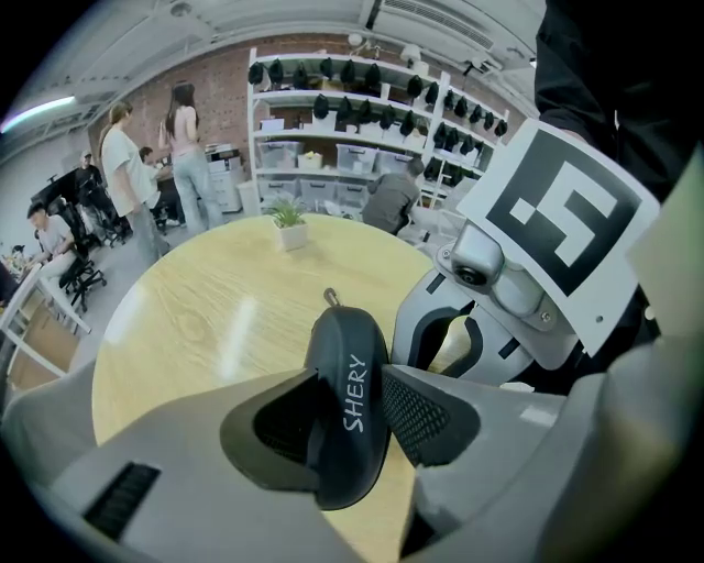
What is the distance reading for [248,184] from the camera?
1874 millimetres

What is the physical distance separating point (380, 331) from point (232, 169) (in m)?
2.809

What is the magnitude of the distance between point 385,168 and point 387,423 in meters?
2.203

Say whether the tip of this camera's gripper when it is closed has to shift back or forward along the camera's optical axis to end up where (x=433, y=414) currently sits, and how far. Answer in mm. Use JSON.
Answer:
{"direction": "back", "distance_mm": 58}

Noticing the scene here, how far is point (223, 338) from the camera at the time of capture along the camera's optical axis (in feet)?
0.509

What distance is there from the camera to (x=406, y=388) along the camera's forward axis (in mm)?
72

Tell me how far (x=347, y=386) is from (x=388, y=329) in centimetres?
11.1

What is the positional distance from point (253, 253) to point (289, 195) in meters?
2.060

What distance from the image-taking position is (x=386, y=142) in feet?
4.913

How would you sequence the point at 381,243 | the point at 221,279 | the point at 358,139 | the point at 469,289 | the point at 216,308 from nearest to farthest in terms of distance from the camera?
the point at 469,289, the point at 216,308, the point at 221,279, the point at 381,243, the point at 358,139

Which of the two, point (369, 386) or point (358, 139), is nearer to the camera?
point (369, 386)

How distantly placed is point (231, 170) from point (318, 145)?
1.259 meters

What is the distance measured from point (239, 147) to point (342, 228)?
2.946m

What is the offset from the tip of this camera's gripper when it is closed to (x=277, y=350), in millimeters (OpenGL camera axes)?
(-85, -15, -49)

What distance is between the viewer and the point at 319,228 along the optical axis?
33.7 centimetres

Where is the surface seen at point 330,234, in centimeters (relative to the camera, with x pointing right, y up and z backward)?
(-4.1, 10.0, -32.2)

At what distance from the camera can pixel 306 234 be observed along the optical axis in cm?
26.8

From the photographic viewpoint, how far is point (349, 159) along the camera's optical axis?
1621 millimetres

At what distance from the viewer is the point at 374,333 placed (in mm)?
127

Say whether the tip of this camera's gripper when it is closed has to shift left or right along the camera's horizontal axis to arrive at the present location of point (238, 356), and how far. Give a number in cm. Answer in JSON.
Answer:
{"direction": "left", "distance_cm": 12.6}

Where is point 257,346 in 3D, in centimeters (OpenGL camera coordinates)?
(-9.9, -6.6, -15.7)

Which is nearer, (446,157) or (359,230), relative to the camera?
(359,230)

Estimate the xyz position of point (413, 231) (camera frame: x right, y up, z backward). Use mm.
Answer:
(768, 661, -1934)

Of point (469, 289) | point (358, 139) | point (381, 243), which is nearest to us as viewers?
point (469, 289)

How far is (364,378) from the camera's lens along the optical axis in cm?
10.3

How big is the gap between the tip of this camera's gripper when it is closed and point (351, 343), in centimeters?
1.5
